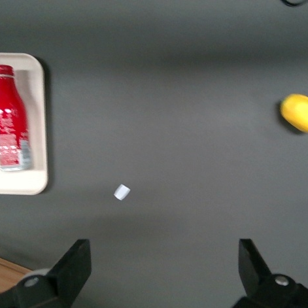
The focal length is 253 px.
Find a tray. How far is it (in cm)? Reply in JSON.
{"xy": [4, 184], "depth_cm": 49.6}
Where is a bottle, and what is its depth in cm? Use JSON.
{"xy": [8, 118], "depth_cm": 45.5}
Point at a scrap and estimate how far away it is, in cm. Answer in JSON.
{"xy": [121, 191], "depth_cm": 49.8}
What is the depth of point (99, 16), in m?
0.465
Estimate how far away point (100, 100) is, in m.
0.481
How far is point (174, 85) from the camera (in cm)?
47.7
